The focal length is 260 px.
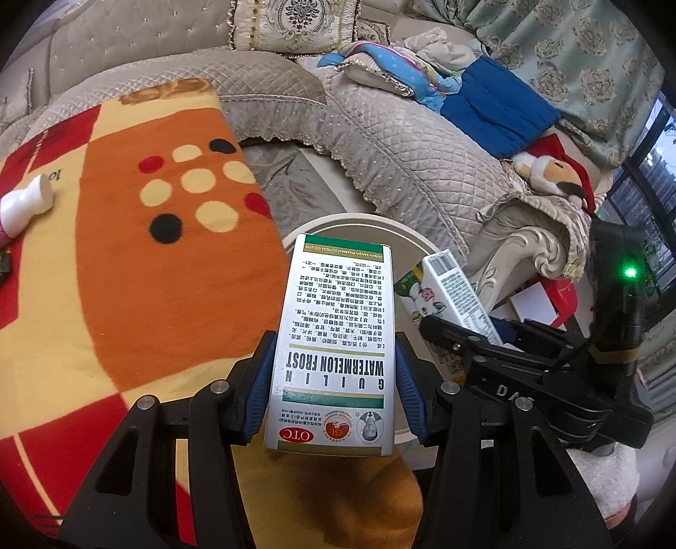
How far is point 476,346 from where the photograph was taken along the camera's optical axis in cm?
12.5

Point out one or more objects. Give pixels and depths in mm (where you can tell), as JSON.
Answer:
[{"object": "red hat", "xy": [579, 172]}, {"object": "blue cushion", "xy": [499, 114], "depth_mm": 699}, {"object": "quilted beige sofa", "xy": [402, 161], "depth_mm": 698}, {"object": "small white bottle", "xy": [25, 203]}, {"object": "white medicine box", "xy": [338, 338], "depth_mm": 106}]

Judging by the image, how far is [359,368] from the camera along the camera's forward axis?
101 mm

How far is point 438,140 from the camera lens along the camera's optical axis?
2.078 ft

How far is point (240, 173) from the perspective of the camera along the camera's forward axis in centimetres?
21.4

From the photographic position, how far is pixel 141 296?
0.13m

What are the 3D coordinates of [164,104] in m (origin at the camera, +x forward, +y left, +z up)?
(0.260, 0.251, 0.255)

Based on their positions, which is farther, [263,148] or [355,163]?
[263,148]

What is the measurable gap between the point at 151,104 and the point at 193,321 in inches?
14.43

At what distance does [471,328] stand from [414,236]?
0.636 ft

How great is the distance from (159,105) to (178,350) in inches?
14.32

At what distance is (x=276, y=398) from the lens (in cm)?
9.1

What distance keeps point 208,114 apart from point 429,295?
1.094 ft

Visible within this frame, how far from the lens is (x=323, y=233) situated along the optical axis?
306mm

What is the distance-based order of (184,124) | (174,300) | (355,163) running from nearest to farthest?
(174,300) → (184,124) → (355,163)

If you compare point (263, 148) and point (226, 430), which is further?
point (263, 148)

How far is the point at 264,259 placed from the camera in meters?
0.17

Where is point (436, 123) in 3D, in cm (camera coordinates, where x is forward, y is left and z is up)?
(68.3, -32.4, 48.5)
